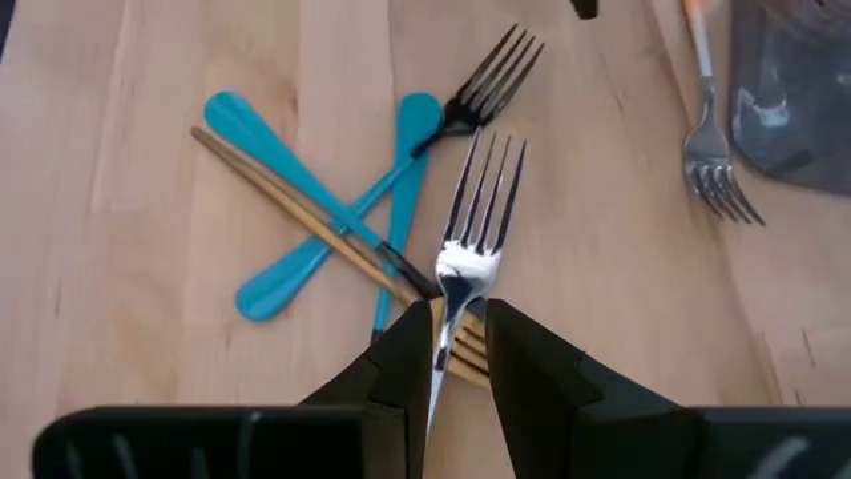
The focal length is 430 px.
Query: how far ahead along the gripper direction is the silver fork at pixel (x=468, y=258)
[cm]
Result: 6.9 centimeters
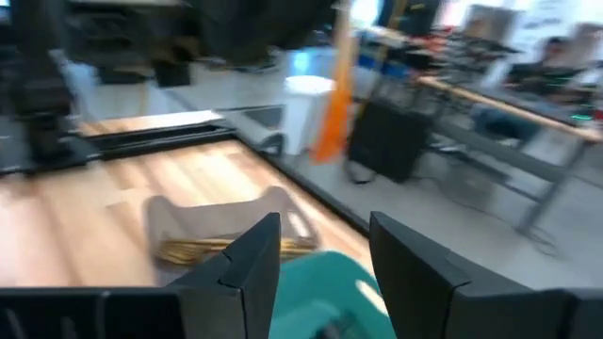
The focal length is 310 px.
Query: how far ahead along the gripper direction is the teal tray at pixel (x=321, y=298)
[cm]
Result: 21.7 centimeters
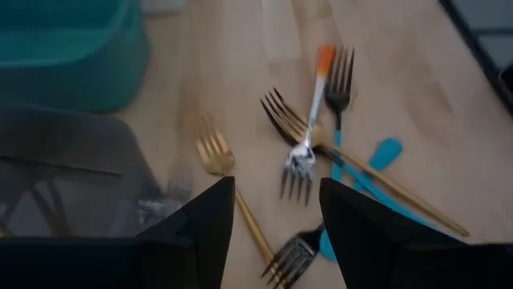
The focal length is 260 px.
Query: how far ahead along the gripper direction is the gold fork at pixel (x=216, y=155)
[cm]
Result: 12.2 centimeters
